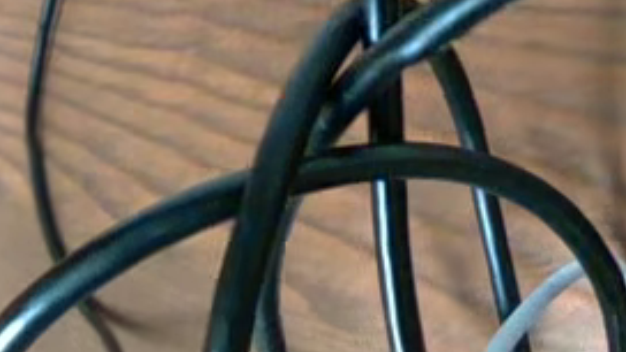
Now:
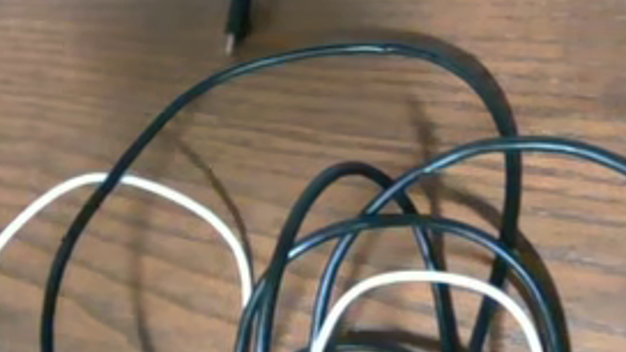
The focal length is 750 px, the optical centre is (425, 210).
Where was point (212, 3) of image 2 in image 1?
out of view
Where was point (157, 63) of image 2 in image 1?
out of view
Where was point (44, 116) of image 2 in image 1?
out of view
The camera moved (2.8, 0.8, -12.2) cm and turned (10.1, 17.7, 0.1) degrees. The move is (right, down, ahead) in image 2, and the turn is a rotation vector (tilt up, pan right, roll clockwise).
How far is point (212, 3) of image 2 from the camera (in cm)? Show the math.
Same point in image 1: out of view, so can't triangulate
Depth ~ 31.5 cm
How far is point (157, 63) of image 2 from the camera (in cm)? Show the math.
Same point in image 1: out of view, so can't triangulate
Depth ~ 32.1 cm
